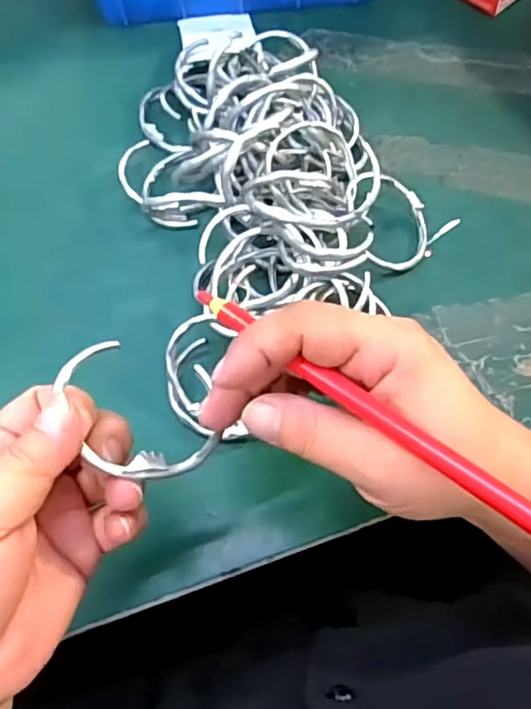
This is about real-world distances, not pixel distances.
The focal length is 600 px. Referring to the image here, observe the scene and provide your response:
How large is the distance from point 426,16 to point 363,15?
0.052 meters

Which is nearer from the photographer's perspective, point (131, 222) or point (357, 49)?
point (131, 222)

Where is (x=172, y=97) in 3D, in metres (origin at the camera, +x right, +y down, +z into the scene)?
(-0.066, -0.183, 0.423)

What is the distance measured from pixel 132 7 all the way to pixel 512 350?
1.253ft

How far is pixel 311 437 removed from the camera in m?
0.216

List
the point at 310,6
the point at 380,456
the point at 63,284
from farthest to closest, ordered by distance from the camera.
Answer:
1. the point at 310,6
2. the point at 63,284
3. the point at 380,456

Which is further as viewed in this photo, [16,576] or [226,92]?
[226,92]

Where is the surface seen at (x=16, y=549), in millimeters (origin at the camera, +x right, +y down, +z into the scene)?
(-84, 66, 216)

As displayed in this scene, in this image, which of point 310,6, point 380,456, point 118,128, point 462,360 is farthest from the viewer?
point 310,6

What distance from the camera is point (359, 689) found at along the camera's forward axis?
23.4 cm

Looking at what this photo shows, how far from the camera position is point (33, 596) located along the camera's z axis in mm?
234

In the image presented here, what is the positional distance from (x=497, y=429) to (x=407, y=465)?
0.043m

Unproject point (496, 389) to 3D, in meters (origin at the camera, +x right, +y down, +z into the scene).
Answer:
(0.134, 0.020, 0.341)

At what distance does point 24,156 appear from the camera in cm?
43.6

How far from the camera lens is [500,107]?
42.4 cm

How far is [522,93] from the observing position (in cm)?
42.7

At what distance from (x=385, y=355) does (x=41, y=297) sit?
25.3cm

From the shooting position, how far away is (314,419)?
0.218 m

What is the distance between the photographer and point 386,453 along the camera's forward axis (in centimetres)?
20.6

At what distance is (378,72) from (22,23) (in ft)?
0.963

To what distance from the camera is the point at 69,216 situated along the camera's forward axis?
0.408 metres

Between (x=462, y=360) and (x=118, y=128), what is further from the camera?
(x=118, y=128)

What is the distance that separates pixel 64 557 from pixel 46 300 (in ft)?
0.595
